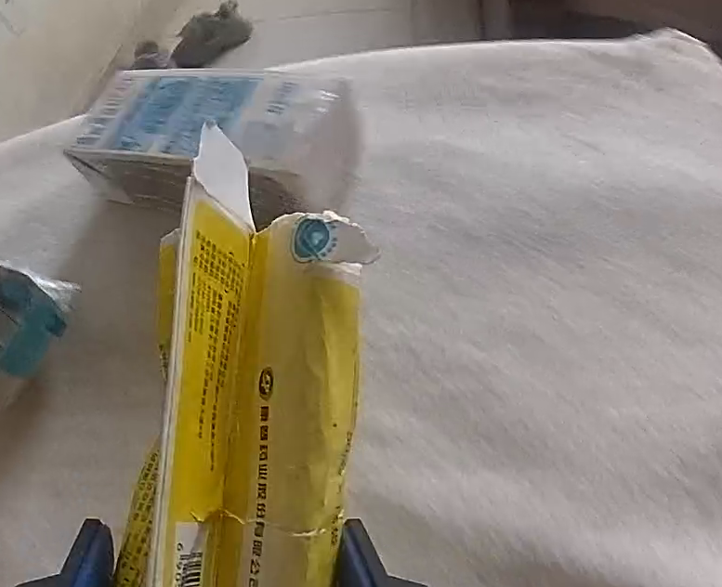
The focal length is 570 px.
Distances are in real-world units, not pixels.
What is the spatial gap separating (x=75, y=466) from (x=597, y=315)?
18.7 cm

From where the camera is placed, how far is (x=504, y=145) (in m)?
0.230

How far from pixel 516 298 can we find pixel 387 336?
1.83 inches

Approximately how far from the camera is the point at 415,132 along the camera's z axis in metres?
0.239

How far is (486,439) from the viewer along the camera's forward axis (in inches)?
6.50

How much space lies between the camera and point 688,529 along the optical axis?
142 mm

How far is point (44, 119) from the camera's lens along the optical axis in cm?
85.7

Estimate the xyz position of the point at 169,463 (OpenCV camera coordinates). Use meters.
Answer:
(-0.032, 0.029, 0.090)

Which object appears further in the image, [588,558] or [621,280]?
[621,280]

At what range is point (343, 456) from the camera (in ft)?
0.336

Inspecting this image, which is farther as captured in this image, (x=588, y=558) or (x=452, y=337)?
(x=452, y=337)

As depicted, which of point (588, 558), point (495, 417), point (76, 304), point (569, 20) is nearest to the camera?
point (588, 558)

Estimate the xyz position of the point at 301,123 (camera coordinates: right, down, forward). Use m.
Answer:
(-0.018, -0.058, 0.190)

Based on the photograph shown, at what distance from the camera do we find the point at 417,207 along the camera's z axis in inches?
8.52

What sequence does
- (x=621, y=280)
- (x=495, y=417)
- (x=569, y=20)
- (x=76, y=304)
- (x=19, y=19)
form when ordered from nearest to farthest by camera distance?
(x=495, y=417), (x=621, y=280), (x=76, y=304), (x=569, y=20), (x=19, y=19)

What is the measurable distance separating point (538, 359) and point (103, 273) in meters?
0.171

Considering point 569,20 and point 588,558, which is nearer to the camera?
point 588,558

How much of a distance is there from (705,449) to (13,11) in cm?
104.9

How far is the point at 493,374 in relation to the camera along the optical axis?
17.6 cm

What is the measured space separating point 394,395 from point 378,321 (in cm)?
2.7

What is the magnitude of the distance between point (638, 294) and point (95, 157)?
0.691 ft

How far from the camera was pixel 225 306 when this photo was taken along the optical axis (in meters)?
0.107

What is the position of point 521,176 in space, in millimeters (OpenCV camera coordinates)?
(65, -48, 220)
